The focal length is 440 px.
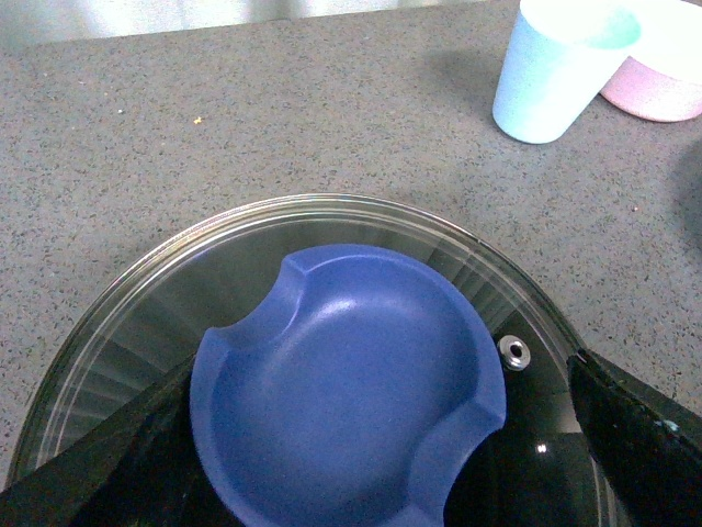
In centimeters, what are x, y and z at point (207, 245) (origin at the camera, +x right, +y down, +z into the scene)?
(-4.9, -0.9, 15.0)

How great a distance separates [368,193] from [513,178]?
105 mm

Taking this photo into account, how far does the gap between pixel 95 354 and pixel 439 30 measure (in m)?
0.403

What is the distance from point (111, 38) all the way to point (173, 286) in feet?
1.072

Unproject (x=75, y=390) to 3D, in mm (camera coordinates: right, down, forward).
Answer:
(-78, 34, 123)

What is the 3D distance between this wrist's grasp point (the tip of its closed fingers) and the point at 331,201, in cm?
7.9

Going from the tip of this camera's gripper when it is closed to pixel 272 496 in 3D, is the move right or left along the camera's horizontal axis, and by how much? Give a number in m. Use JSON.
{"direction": "left", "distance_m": 0.022}

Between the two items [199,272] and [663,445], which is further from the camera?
[199,272]

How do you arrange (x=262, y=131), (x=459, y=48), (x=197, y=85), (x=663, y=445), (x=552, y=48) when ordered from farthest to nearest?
(x=459, y=48)
(x=197, y=85)
(x=262, y=131)
(x=552, y=48)
(x=663, y=445)

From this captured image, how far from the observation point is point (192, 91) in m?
0.329

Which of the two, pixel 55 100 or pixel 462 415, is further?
pixel 55 100

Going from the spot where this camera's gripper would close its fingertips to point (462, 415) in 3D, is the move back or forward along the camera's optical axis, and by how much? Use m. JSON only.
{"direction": "back", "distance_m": 0.021}

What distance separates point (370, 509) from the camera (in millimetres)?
75

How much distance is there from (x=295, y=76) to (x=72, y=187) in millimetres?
183

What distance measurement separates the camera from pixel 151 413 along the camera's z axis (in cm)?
7.5

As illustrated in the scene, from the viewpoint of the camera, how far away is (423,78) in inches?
14.20

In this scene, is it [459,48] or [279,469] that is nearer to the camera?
[279,469]

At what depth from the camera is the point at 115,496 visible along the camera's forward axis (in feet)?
0.211

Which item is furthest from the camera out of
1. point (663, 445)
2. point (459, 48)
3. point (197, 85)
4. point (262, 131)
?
point (459, 48)

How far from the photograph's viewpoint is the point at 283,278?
3.59 inches

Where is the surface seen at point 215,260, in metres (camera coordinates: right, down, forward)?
(-0.046, -0.003, 0.150)

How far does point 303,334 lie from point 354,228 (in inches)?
2.96

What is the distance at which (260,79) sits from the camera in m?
0.344

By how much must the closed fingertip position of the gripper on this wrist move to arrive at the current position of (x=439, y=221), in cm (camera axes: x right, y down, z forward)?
(2.4, -4.0, 6.2)

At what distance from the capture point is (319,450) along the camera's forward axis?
0.266 ft

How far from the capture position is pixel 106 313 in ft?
0.440

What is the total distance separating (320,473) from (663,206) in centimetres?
32.3
